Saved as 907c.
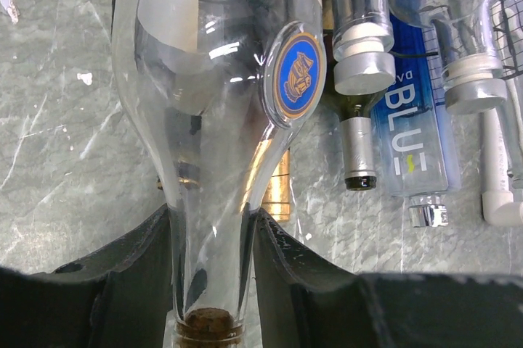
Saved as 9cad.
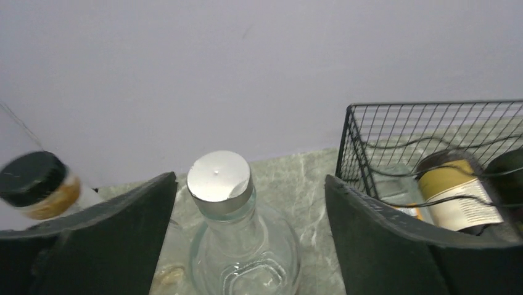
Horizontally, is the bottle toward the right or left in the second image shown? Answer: left
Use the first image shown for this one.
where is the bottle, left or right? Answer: right
